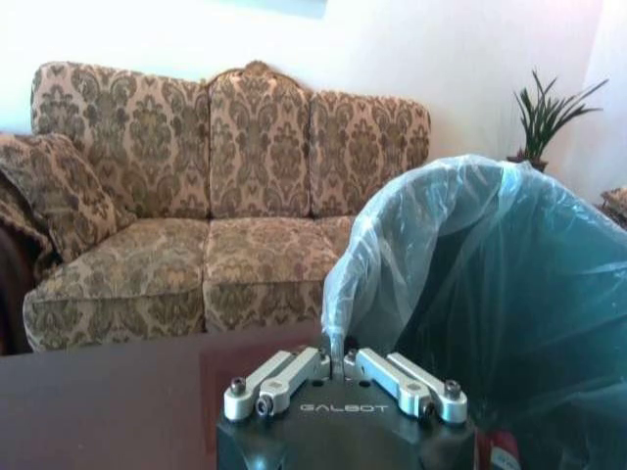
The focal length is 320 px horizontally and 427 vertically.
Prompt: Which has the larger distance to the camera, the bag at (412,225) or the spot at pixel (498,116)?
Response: The spot at pixel (498,116).

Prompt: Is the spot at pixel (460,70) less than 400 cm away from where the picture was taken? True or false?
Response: True.

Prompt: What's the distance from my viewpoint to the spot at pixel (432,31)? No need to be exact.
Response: 213 cm.

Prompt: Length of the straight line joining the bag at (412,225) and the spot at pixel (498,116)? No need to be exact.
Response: 261 cm.

